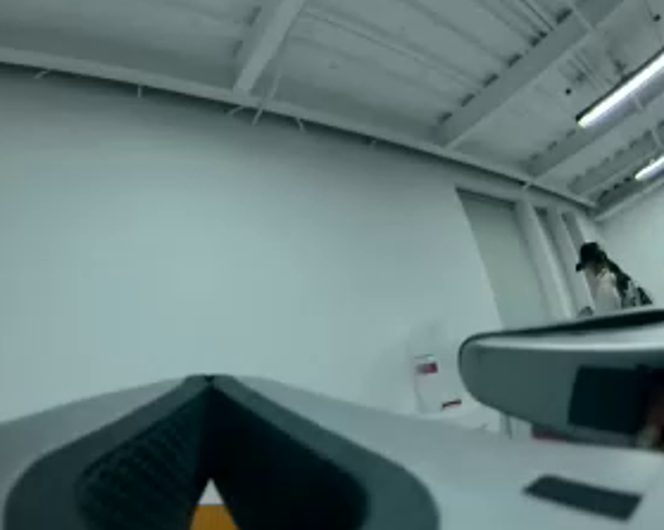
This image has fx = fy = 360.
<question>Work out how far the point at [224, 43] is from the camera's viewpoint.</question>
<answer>1.76 meters</answer>
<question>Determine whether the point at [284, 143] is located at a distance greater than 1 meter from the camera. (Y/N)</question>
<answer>Y</answer>
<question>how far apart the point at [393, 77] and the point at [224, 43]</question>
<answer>1.25 meters</answer>
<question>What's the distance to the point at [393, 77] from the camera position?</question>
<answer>2.42 meters</answer>
